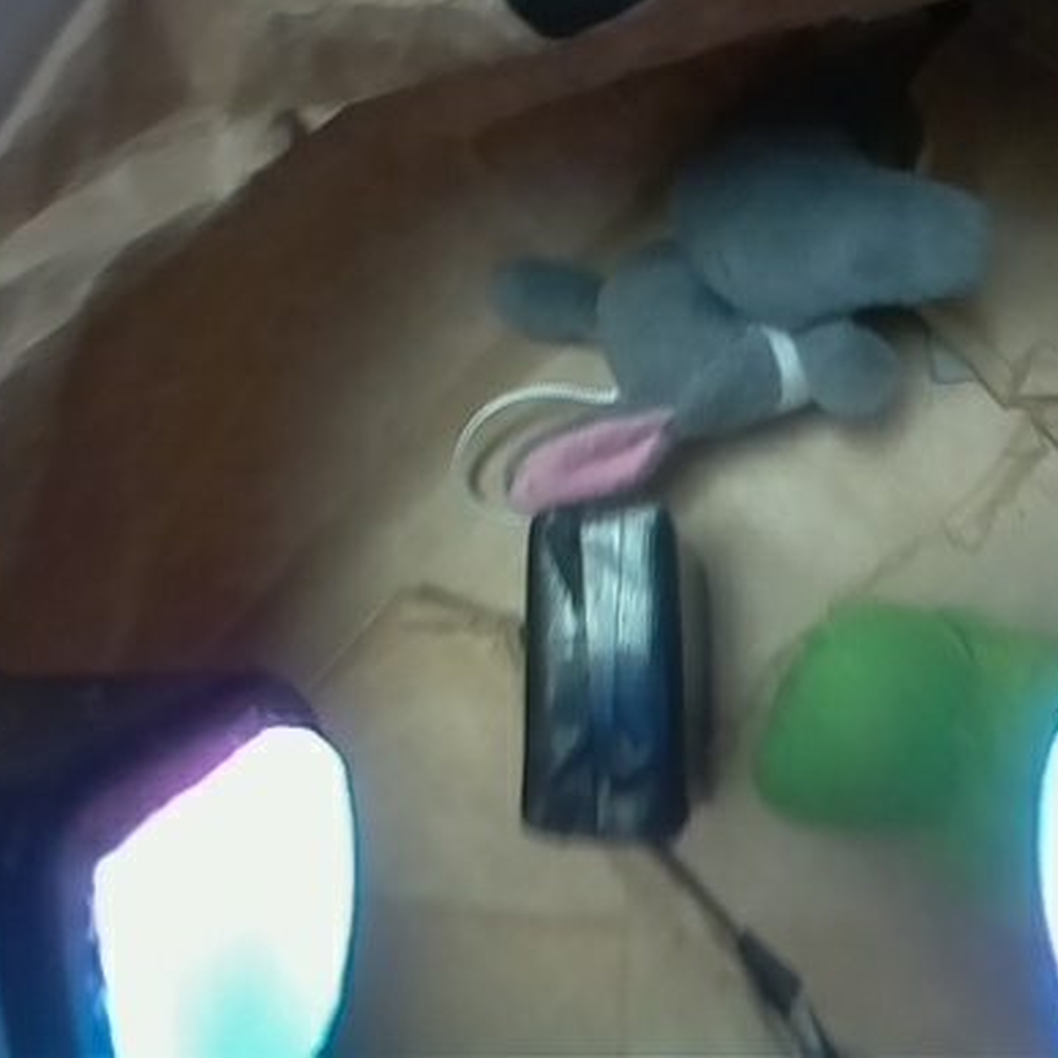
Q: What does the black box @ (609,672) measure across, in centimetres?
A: 2.3 centimetres
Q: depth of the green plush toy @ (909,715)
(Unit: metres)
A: 0.131 metres
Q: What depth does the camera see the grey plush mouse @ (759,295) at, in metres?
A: 0.137 metres
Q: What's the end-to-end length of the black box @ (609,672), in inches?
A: 1.8 inches
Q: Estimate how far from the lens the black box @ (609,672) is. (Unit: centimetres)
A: 12.7 centimetres
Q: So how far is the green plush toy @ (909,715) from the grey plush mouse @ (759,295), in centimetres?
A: 6.6 centimetres
